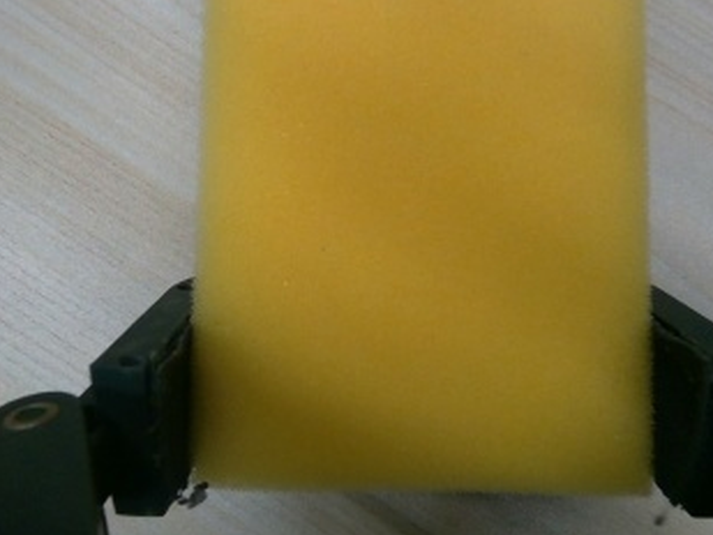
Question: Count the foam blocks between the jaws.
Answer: There is one foam block between the jaws.

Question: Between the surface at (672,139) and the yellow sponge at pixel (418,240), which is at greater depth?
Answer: Of the two, the surface at (672,139) and the yellow sponge at pixel (418,240), the farther is the surface at (672,139).

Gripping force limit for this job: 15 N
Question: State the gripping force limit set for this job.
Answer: 15 N

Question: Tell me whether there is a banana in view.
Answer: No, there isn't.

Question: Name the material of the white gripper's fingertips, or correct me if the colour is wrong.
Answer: The gripper is black, not white.

